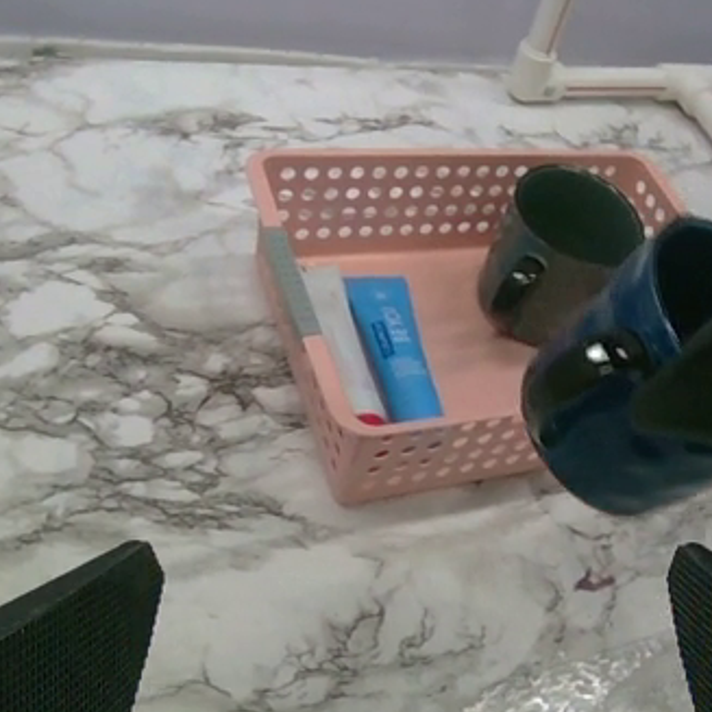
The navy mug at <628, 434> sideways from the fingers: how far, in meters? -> Probably 0.067 m right.
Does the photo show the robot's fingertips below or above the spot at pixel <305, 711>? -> The robot's fingertips appear above the spot at pixel <305, 711> in the photo.
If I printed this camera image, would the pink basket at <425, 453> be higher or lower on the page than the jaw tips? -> The pink basket at <425, 453> is higher in the camera image.
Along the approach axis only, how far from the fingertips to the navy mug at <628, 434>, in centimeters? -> Approx. 11.1 cm.
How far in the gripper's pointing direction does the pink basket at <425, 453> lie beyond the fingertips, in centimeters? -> 20.8 cm.
